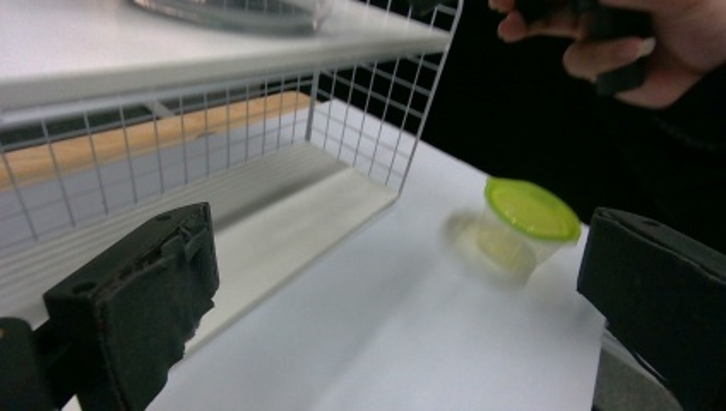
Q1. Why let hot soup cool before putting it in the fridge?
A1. To avoid warming the other food

Q2. Please tell me the depth of point <331, 321> as seen from the camera. Tell me briefly.
A2. It's about 30.4 cm away.

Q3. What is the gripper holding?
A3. The gripper isn't holding anything.

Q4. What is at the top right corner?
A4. It is a person's hand holding something black.

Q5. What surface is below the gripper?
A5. A white tabletop

Q6. Identify the one closer to the camera: point <261, 285> or the green lid at <529, 213>. Tell me briefly.
A6. Point <261, 285> is closer to the camera.

Q7. How far into the scene is point <608, 247>, counting from the camera? Tell me briefly.
A7. 7.9 cm, roughly.

Q8. How far is point <331, 321> to the green lid at <529, 213>? Tell me briefly.
A8. Looks like 24.2 cm.

